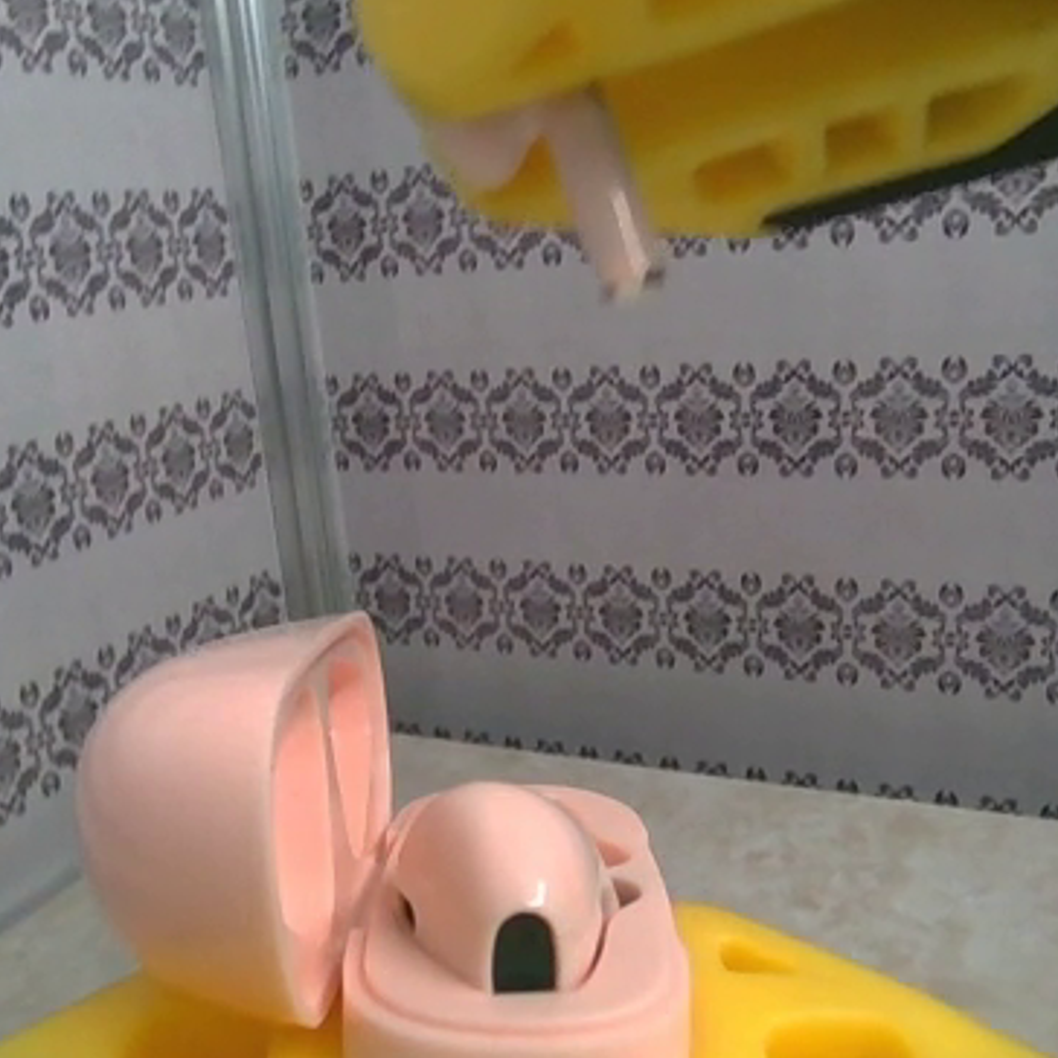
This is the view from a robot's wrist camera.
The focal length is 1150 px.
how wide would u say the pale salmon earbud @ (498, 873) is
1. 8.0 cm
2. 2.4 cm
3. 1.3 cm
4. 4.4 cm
3.
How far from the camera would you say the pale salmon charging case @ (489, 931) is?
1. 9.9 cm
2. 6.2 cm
2.
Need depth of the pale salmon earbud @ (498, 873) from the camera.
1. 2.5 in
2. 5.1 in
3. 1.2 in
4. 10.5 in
1.
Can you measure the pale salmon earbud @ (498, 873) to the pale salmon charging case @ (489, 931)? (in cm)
0.3 cm.
